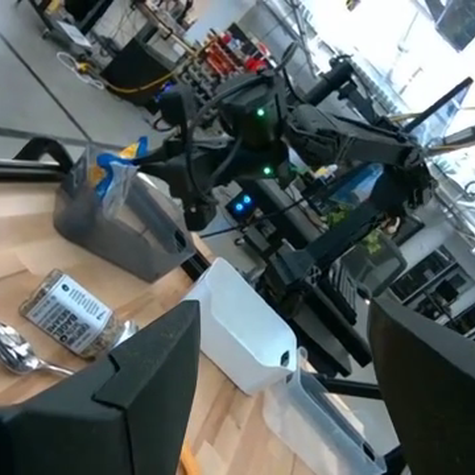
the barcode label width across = 0.062 m
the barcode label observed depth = 0.416 m
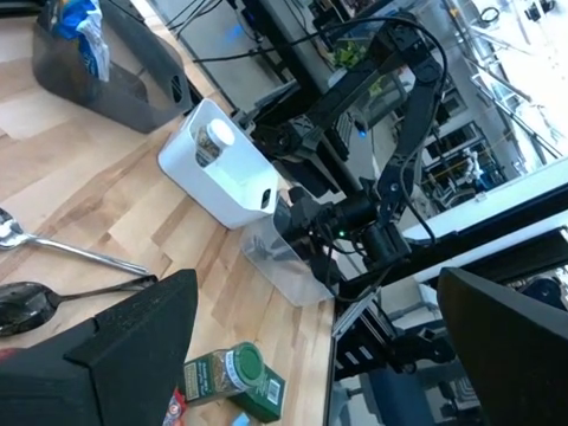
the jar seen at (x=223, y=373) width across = 0.046 m
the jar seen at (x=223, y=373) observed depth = 0.379 m
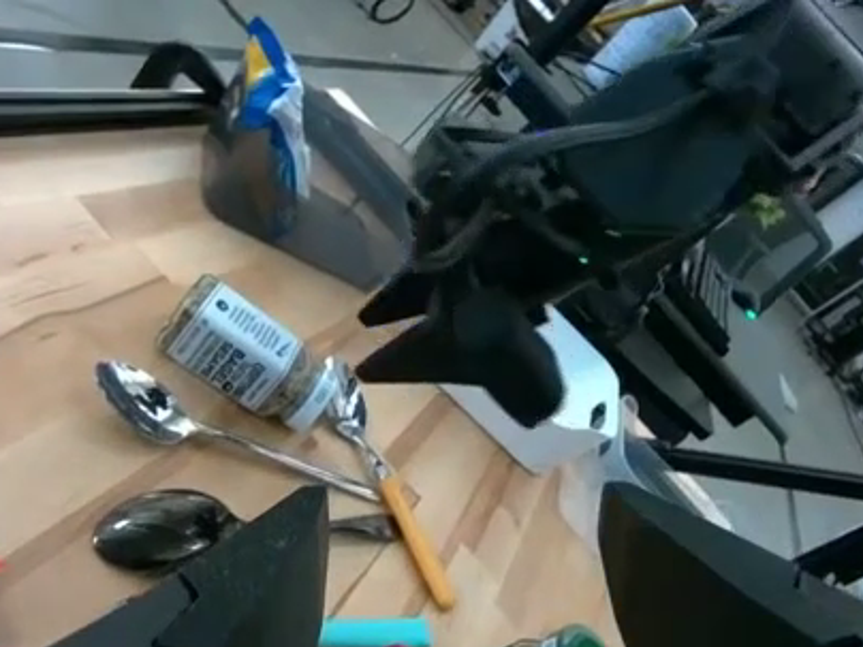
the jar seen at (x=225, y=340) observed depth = 0.409 m
